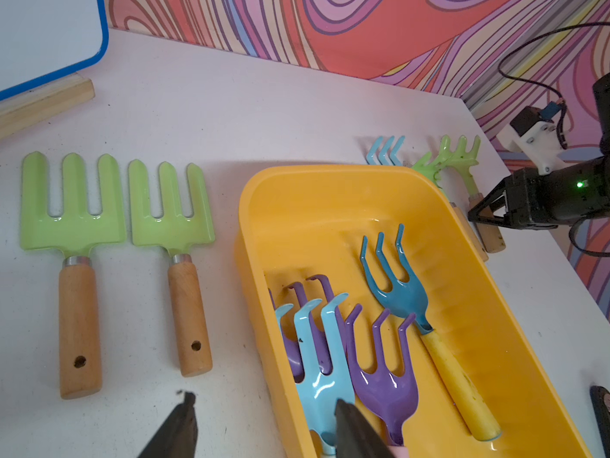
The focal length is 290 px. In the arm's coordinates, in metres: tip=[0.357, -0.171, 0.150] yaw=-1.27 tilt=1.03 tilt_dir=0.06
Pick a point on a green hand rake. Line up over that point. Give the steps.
Green hand rake: pixel (75, 232)
Spot straight below the gripper: (193, 427)
Error right in the picture ≈ -0.105 m
Error up in the picture ≈ 0.124 m
Picture right, in the arm's axes = (cos(yaw), sin(yaw)) = (cos(-1.27), sin(-1.27)) = (0.296, -0.955)
Picture up, in the arm's axes = (-sin(yaw), cos(yaw)) = (0.955, 0.296)
Move = error right · picture right + error up · picture up = -0.105 · (0.296, -0.955) + 0.124 · (0.955, 0.296) = (0.087, 0.137) m
Goal = tip + move = (0.357, -0.171) + (0.087, 0.137) = (0.444, -0.034) m
Length of the move = √(0.087² + 0.137²) = 0.162 m
Lined up already (within 0.02 m)? 0.162 ≥ 0.02, so no
